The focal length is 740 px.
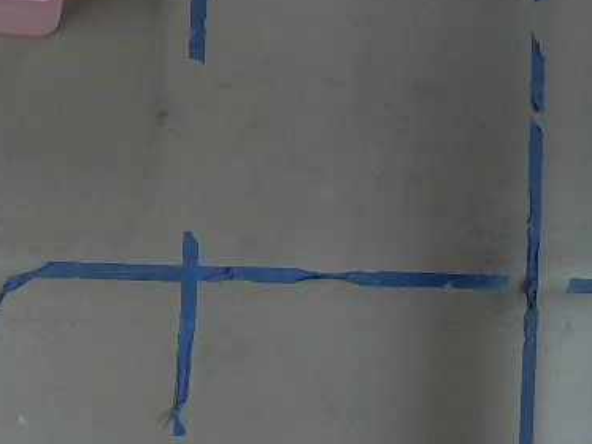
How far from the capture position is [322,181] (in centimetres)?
48.6

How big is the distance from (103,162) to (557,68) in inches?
12.57

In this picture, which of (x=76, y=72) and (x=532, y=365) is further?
(x=532, y=365)

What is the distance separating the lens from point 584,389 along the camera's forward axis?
537 mm

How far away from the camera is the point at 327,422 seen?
1.592 ft

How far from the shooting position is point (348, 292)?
0.490 m

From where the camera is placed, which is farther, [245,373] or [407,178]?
[407,178]

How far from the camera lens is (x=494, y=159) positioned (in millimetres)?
520

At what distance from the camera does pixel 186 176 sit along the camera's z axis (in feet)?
1.512

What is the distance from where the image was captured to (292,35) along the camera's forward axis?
481mm

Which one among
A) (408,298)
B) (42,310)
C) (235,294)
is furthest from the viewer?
(408,298)

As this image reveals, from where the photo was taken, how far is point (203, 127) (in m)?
0.464

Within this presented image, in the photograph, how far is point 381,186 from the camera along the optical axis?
0.497m

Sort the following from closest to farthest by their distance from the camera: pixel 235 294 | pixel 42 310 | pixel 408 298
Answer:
pixel 42 310 < pixel 235 294 < pixel 408 298

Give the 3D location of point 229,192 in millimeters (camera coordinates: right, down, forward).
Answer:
(-42, -19, 468)

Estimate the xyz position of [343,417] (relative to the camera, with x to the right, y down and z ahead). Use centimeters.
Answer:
(3.1, 12.9, 48.8)

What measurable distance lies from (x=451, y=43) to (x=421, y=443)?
27.0cm

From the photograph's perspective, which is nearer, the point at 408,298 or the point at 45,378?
the point at 45,378

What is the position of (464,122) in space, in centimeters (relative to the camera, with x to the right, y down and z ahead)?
(11.3, -6.7, 51.4)

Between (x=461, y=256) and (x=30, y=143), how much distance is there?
29.1 centimetres

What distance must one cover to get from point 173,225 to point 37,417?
5.64 inches

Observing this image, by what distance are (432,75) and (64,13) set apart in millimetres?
243

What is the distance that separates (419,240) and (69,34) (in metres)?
0.262
